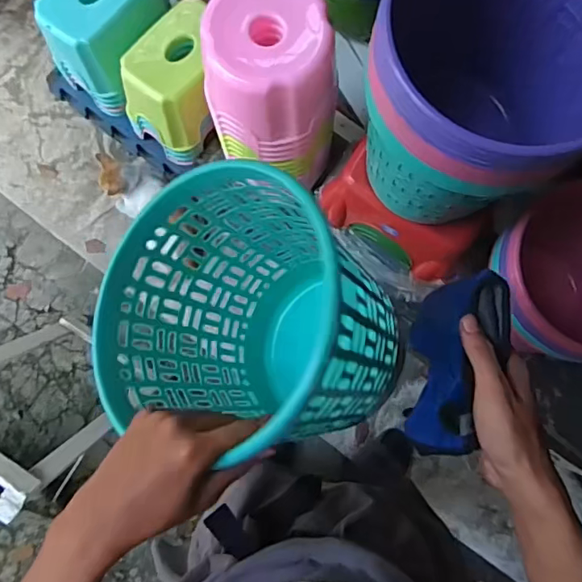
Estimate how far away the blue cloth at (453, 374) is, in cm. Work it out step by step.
Endpoints: (464, 277), (454, 455)
Physical size: about 15.5 cm
Size in pixels = sqrt((464 - 454)^2 + (455 - 277)^2) = 178 px
Focal length: about 520 px
Distance from the camera = focal length * physical size / size in pixels = 520 * 15.5 / 178 = 45.3 cm
